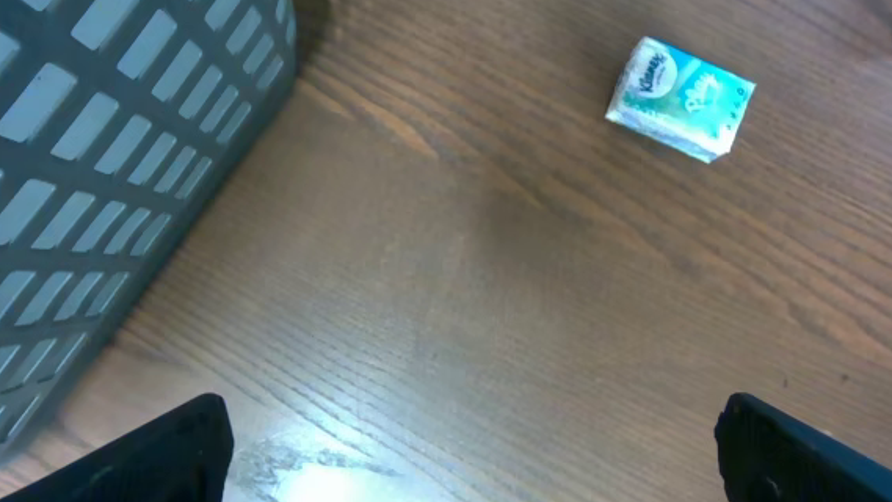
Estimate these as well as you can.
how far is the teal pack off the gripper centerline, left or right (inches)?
right: 5.0

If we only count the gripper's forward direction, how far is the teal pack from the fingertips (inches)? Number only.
9.5

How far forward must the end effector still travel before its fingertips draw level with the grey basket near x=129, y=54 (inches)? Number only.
4.6

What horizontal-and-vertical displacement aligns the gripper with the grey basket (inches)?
left: 4.7, up: 2.1

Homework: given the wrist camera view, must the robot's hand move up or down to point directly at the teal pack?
up

